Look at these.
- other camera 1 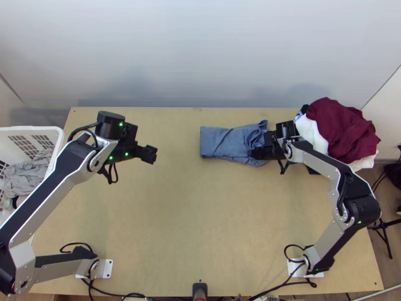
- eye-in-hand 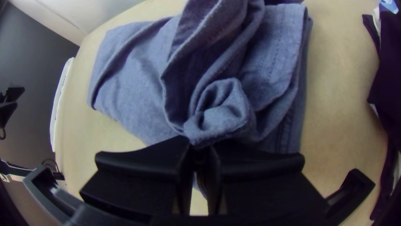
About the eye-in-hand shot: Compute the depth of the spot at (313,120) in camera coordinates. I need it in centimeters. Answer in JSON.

{"result_cm": 9.3}

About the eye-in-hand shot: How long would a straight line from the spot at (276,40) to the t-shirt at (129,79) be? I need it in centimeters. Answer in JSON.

{"result_cm": 14.0}

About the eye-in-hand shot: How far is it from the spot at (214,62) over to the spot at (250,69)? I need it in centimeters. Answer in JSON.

{"result_cm": 2.8}

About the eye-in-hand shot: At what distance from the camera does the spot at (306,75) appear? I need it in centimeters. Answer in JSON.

{"result_cm": 10.4}

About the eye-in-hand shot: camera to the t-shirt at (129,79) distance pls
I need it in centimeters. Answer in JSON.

{"result_cm": 13.3}

